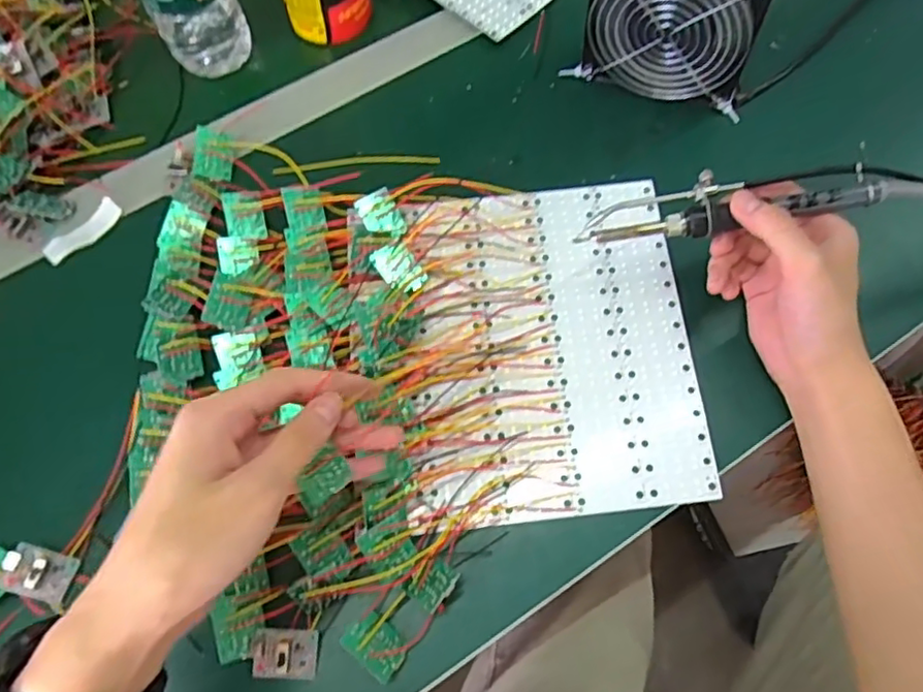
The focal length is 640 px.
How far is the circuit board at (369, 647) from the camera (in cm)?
36.5
